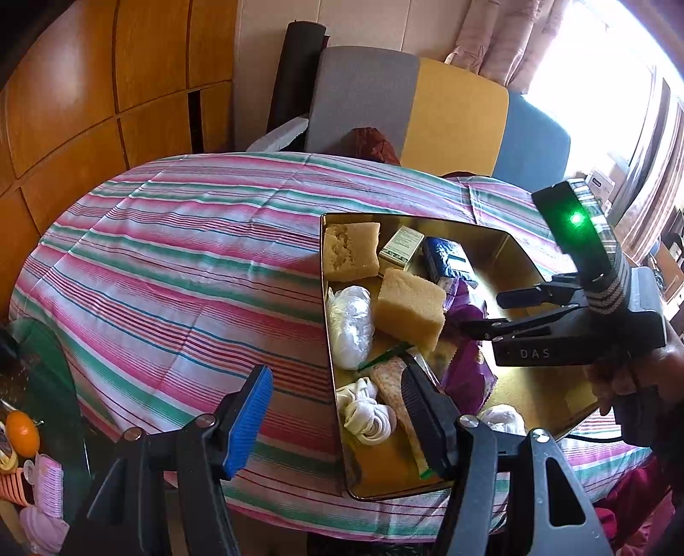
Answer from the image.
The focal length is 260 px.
The z-distance from the camera to the surface at (173, 286) is 25.8 centimeters.
Comparing how far the surface at (177, 111) and the surface at (523, 262) are from the camera, the nearer is the surface at (523, 262).
The photo places the surface at (359, 153) at a depth of 82.4 centimeters.
